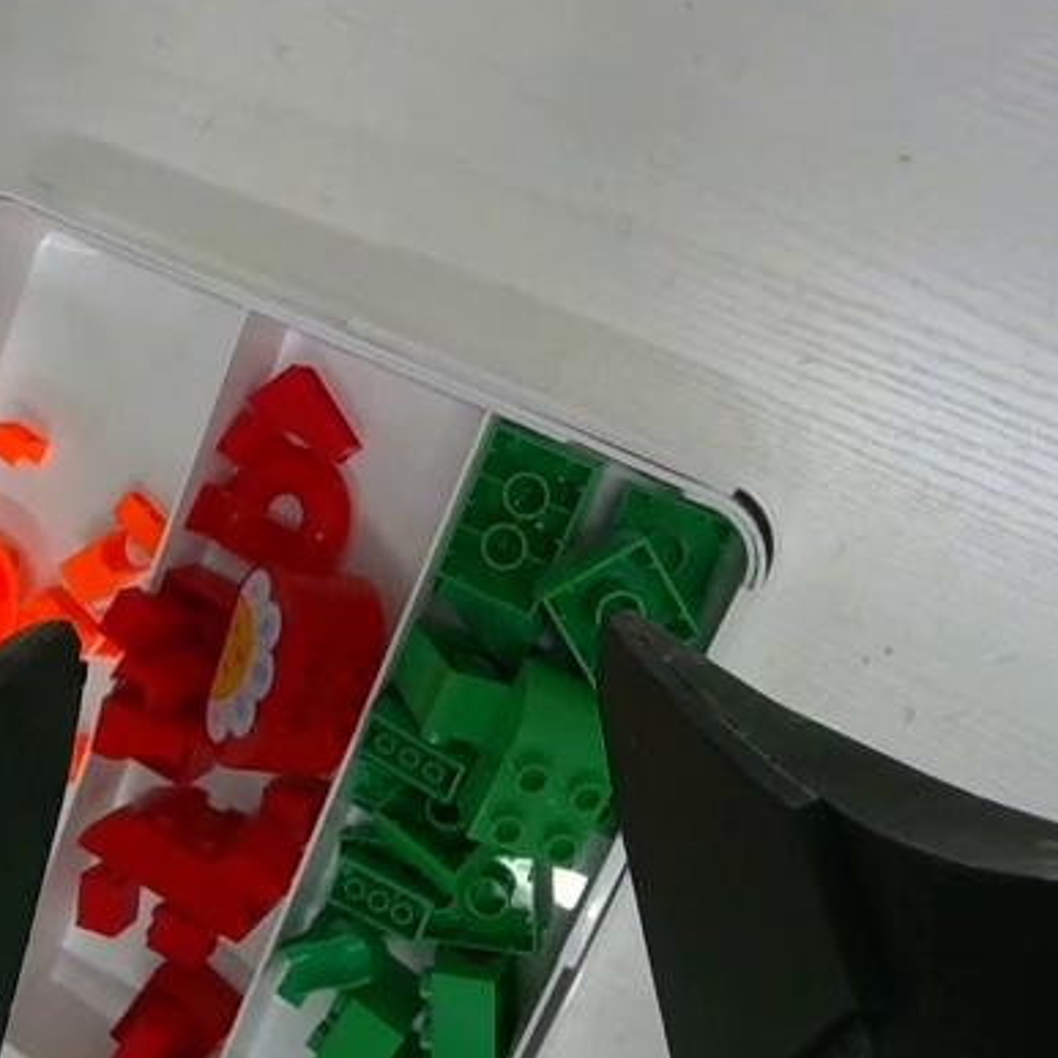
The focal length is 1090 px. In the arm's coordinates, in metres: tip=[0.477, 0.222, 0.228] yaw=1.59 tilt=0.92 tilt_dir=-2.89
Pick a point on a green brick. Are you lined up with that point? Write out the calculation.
Green brick: pixel (616, 575)
Going straight down, the gripper lands at: (529, 573)
Offset right in the picture ≈ 0.025 m
Offset up in the picture ≈ 0.001 m
Picture right, in the arm's axes = (cos(yaw), sin(yaw)) = (cos(1.59), sin(1.59)) = (-0.019, 1.000)
Picture up, in the arm's axes = (-sin(yaw), cos(yaw)) = (-1.000, -0.019)
Move = offset right × picture right + offset up × picture up = 0.025 × (-0.019, 1.000) + 0.001 × (-1.000, -0.019) = (-0.001, 0.025) m
Target = tip + move = (0.477, 0.222) + (-0.001, 0.025) = (0.476, 0.247) m
Length of the move = √((-0.001)² + 0.025²) = 0.025 m
Lined up (within 0.02 m)? 0.025 ≥ 0.02, so no
